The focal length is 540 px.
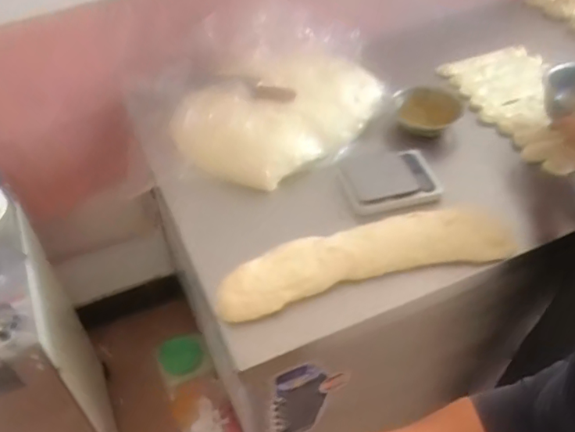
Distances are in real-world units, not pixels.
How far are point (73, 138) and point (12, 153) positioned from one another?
145 millimetres

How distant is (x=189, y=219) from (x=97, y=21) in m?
0.493

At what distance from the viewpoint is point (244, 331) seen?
0.862 metres

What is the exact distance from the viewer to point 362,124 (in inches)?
46.07

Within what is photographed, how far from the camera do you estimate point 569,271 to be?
0.904 m

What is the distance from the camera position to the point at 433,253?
913mm

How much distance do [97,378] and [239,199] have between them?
0.688m

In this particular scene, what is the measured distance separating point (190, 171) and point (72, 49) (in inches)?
16.78

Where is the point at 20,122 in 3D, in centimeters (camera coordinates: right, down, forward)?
(-64.1, -22.4, 130.3)

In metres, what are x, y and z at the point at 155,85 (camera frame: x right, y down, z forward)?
(-0.330, -0.324, 1.352)

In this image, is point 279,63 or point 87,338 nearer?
point 279,63

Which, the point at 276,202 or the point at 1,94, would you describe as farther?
the point at 1,94

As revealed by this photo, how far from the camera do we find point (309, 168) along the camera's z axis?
1053 millimetres

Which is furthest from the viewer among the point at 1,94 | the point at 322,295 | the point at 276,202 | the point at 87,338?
the point at 87,338

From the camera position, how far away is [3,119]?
1281mm

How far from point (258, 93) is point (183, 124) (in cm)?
17.4

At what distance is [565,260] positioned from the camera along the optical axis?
0.895 m

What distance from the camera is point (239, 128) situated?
1.111 m

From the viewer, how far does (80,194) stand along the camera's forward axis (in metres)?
1.439

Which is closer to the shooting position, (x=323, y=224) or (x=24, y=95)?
(x=323, y=224)

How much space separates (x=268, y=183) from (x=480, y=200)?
1.324ft

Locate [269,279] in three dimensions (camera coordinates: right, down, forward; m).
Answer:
(-0.029, 0.100, 0.865)

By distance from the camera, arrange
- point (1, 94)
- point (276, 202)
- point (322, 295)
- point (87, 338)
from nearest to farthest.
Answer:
point (322, 295), point (276, 202), point (1, 94), point (87, 338)
